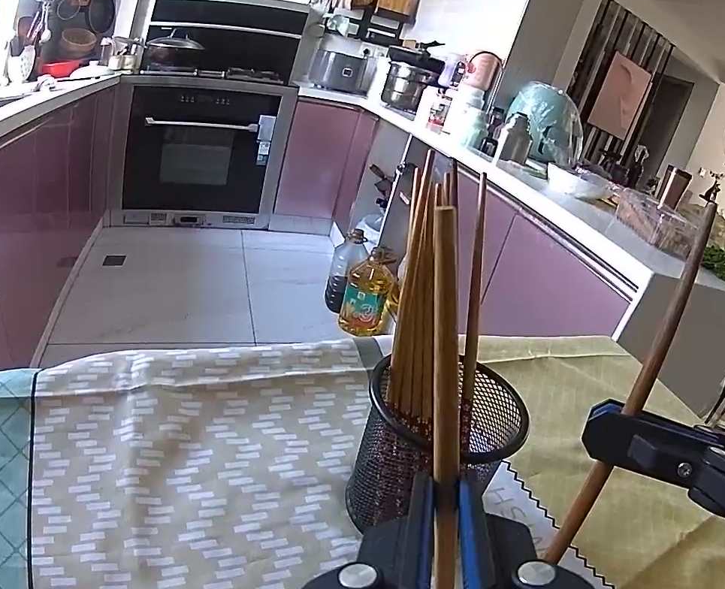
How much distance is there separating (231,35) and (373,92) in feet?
2.868

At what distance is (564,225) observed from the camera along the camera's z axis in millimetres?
880

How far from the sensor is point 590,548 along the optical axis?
26.1cm

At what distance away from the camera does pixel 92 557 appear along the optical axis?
19.2 centimetres

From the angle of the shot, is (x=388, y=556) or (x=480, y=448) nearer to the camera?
(x=388, y=556)

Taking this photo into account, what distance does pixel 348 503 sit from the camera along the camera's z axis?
26.8 cm

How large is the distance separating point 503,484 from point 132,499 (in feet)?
0.842

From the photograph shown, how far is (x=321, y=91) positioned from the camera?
221.8 centimetres

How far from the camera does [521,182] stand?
1027mm

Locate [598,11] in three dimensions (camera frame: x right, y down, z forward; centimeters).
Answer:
(165.3, -228.8, 275.4)

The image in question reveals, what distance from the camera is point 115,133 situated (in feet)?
6.282

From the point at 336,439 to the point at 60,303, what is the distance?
1.623 m

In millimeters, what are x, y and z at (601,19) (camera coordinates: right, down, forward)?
(1695, -2241, 2796)

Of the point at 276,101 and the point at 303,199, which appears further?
the point at 303,199

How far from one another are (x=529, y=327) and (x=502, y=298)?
0.411ft

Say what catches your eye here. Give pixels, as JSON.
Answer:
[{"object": "round black wire-mesh holder", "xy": [493, 421]}, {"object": "darker brown wooden chopstick", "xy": [666, 331]}]

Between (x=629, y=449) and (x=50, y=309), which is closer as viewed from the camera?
(x=629, y=449)

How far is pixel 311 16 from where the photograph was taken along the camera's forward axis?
2.334 meters
